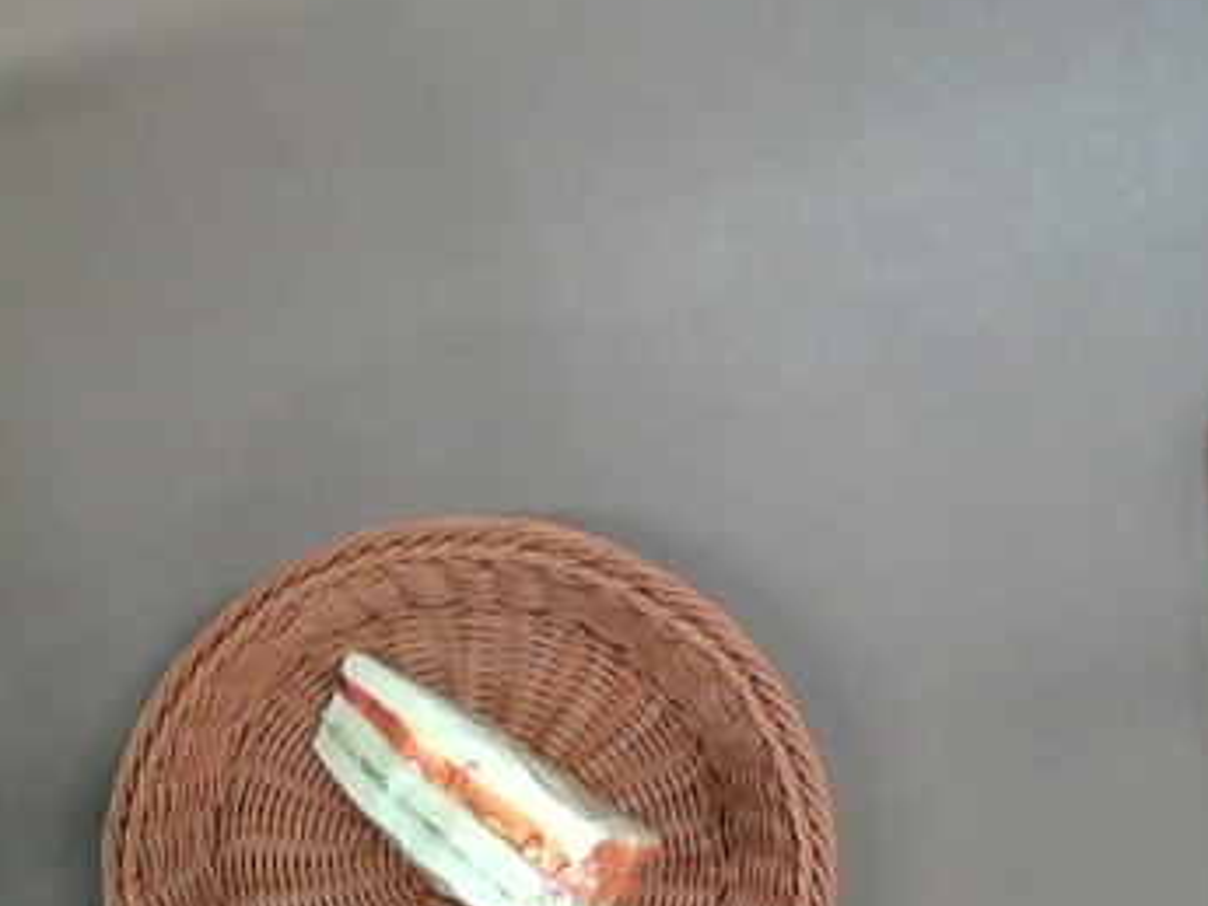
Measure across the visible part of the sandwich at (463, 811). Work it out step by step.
Physical size ≈ 6.0 cm
Edges: (424, 873), (512, 738)
Apparent size = √((512 - 424)² + (873 - 738)²) = 161 px
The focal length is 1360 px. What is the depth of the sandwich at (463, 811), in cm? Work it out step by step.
Depth = focal length · physical size / apparent size = 1360 · 6.0 / 161 = 50.7 cm
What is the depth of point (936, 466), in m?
0.574
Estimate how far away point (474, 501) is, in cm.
57.7
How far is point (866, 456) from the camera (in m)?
0.574
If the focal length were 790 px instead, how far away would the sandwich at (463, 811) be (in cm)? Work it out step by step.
Depth = focal length · physical size / apparent size = 790 · 6.0 / 161 = 29.4 cm
